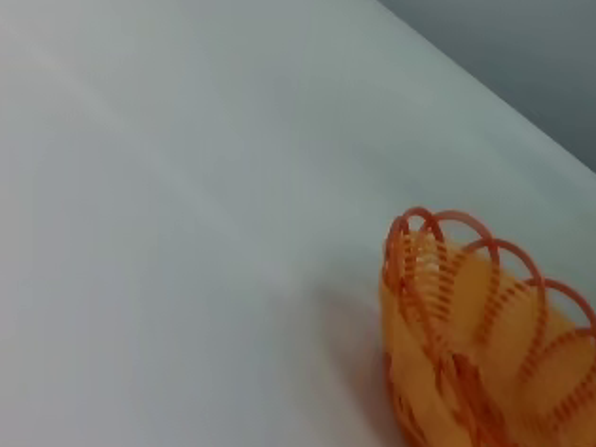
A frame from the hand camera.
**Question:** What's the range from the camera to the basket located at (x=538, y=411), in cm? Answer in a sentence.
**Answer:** It's about 49.7 centimetres away.

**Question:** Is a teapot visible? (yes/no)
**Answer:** No

